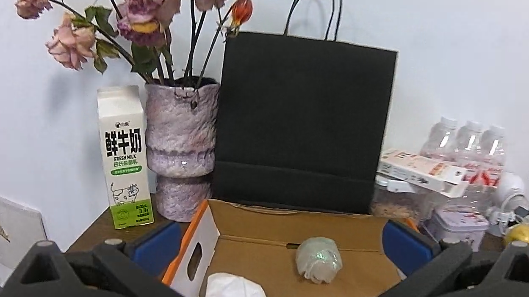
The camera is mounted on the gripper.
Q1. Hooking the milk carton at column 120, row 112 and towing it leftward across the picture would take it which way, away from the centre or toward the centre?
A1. away from the centre

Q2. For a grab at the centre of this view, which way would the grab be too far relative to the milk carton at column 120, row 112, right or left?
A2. right

